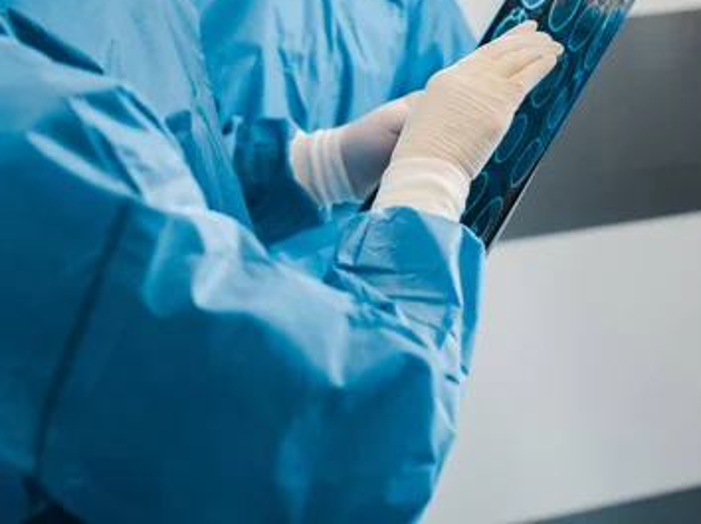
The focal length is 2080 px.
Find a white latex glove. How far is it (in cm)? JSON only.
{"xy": [464, 121], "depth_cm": 183.8}
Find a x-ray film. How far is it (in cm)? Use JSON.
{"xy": [577, 10], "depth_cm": 193.4}
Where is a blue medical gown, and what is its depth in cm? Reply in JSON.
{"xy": [311, 0], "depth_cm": 232.9}
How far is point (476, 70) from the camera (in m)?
1.882
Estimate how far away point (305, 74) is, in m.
2.283
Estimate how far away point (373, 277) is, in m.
1.683
